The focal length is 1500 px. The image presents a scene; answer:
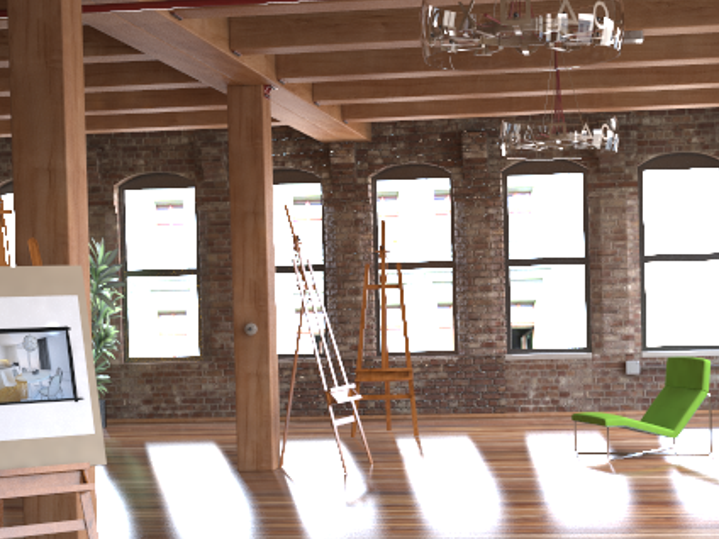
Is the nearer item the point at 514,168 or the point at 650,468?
the point at 650,468

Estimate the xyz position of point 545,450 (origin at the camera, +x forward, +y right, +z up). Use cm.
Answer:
(1294, 161, -157)

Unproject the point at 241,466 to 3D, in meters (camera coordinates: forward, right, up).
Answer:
(12.02, -0.94, -1.58)

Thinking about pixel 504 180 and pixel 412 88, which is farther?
pixel 504 180

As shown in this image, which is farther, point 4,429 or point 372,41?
point 372,41

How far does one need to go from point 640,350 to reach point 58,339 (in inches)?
409

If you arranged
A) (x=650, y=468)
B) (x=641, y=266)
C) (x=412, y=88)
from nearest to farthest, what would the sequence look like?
(x=650, y=468), (x=412, y=88), (x=641, y=266)

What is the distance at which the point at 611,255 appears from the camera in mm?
16331

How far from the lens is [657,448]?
12804 mm

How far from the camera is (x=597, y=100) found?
14479 mm

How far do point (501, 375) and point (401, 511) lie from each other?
23.2ft

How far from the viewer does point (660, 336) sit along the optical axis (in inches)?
645

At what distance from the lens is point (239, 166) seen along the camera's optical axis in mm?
12044

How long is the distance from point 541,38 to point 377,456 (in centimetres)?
764

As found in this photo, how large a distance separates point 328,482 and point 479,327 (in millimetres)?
5690

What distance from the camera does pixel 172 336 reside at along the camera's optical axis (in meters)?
17.3

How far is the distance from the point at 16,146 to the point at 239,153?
4.41m

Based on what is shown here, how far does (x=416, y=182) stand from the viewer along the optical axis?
16.9 m

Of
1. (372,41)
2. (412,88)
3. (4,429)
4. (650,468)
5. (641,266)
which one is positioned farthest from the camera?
(641,266)

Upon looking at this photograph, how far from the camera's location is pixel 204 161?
16870mm

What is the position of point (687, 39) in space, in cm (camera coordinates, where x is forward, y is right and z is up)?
(1147, 251, 175)

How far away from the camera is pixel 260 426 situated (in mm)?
11995

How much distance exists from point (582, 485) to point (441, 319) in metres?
6.37
